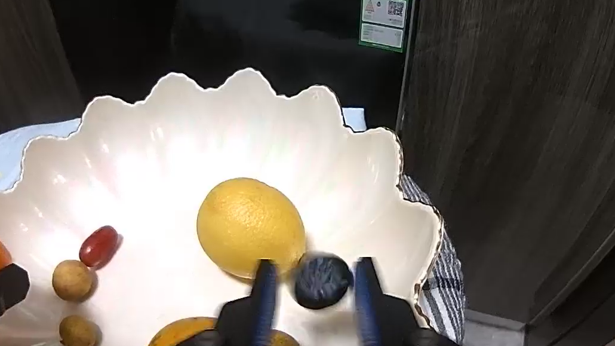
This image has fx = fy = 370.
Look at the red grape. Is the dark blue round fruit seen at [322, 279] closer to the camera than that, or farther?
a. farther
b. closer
b.
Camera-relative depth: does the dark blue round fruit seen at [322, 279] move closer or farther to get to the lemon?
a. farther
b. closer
a.
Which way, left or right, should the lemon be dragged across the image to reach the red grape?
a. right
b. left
b.
